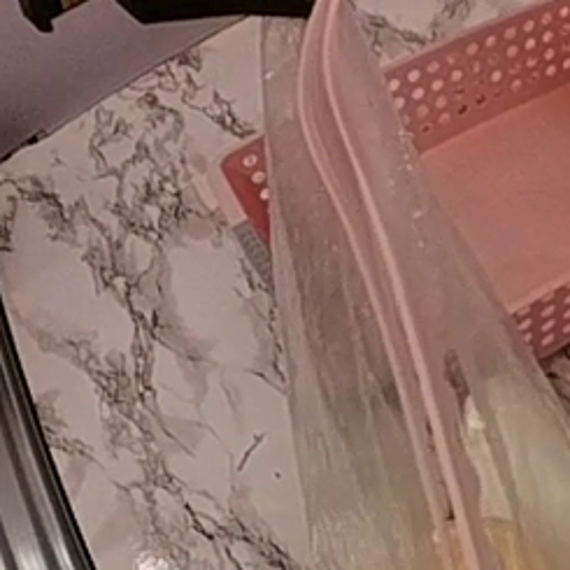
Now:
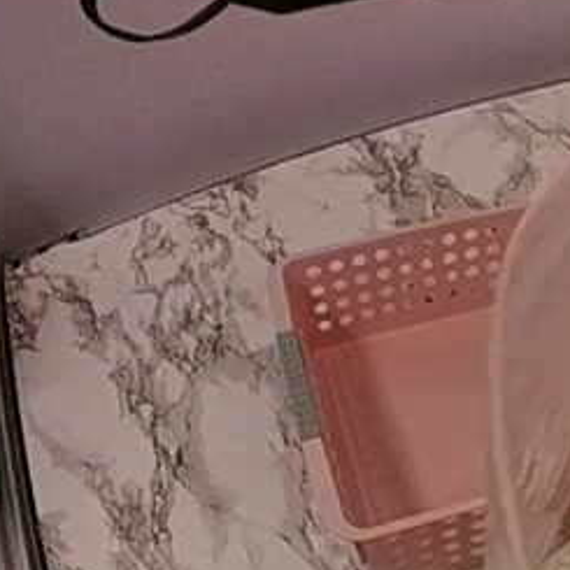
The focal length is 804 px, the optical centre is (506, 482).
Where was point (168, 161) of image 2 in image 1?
[114, 51]
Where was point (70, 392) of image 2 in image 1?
[49, 281]
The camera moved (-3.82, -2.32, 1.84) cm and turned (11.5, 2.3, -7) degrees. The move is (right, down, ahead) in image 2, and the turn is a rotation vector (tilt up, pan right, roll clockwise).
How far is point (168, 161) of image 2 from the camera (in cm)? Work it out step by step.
In image 1: (114, 51)
Lens distortion: too large to triangulate
Depth ≈ 67.9 cm
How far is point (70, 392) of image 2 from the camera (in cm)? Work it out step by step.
In image 1: (49, 281)
Lens distortion: too large to triangulate
Depth ≈ 52.0 cm
